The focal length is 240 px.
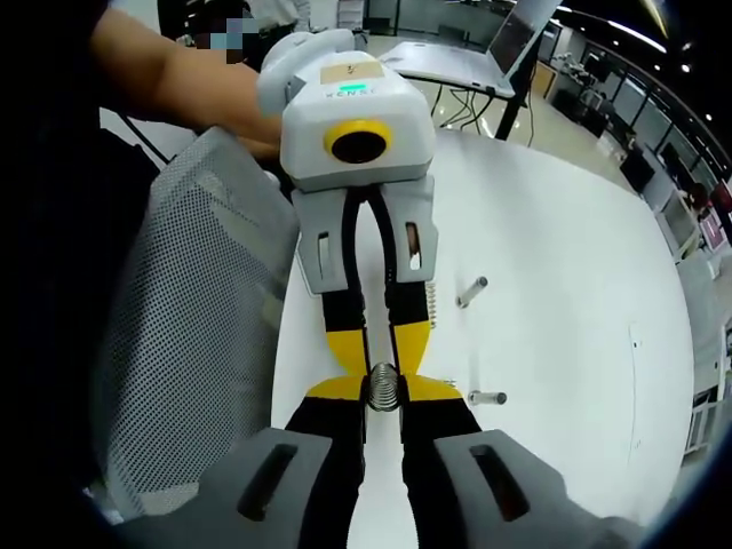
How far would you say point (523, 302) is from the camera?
27.0 cm

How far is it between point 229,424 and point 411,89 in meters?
0.29

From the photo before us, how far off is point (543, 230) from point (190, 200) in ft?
1.58

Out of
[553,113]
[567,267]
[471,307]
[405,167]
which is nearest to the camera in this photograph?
[405,167]

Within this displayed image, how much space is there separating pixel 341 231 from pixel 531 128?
3.13 meters

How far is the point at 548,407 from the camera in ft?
0.67

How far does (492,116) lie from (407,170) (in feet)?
9.21

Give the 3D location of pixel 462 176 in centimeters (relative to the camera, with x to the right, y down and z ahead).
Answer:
(15.1, -16.4, 37.6)

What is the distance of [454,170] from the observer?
38.2 centimetres

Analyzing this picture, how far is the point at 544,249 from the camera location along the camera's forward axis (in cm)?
31.2

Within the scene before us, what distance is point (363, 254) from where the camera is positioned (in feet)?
0.97

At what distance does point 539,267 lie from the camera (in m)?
0.30

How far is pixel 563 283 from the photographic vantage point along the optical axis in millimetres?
285

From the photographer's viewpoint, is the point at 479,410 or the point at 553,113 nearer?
the point at 479,410

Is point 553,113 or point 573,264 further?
point 553,113

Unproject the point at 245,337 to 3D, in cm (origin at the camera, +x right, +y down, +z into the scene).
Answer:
(-14.2, 7.3, 23.2)

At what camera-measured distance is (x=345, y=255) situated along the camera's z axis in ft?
0.44
